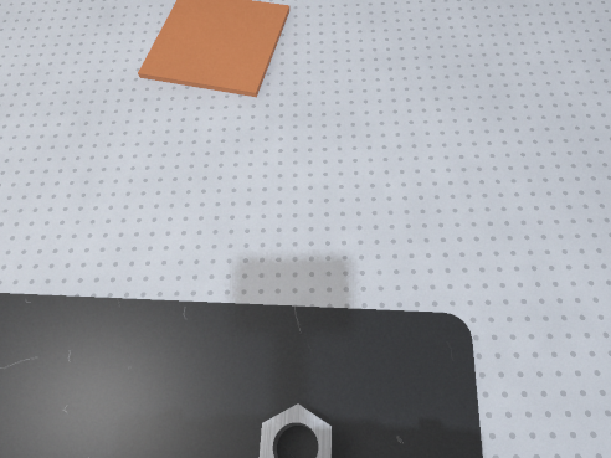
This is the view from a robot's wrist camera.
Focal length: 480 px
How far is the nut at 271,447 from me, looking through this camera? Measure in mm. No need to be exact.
217

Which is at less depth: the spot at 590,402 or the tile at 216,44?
spot at 590,402

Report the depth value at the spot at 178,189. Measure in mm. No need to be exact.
302

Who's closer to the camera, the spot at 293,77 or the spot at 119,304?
spot at 119,304

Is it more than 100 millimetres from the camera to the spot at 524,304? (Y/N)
Y

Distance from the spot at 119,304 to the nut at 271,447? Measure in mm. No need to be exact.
117

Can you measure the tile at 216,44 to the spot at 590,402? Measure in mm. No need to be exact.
322

